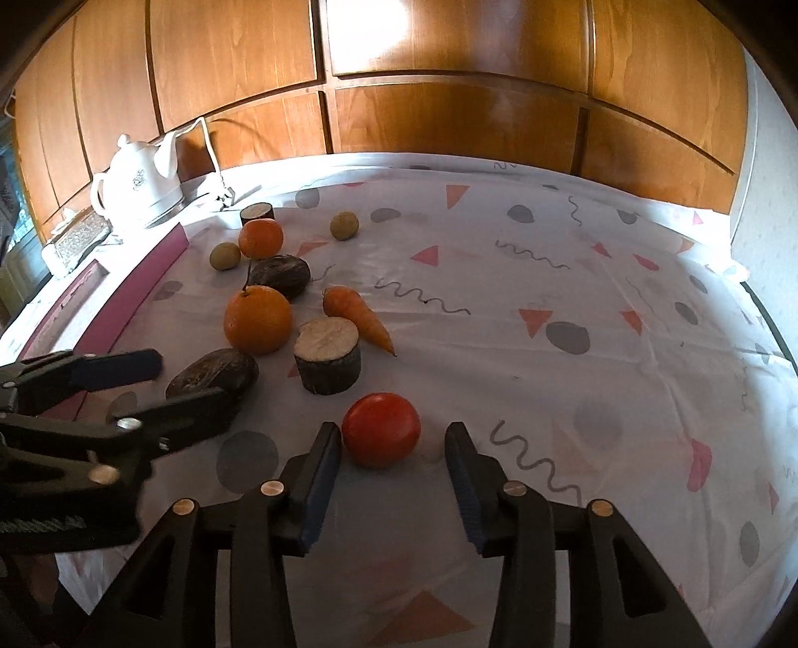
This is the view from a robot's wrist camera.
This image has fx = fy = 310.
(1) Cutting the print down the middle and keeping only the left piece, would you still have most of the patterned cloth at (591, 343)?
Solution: No.
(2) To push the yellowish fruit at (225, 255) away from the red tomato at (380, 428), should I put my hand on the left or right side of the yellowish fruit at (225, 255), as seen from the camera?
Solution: Right.
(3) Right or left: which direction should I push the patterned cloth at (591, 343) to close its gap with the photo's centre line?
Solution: Left.
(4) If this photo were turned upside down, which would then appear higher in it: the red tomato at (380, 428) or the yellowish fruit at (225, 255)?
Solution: The red tomato.
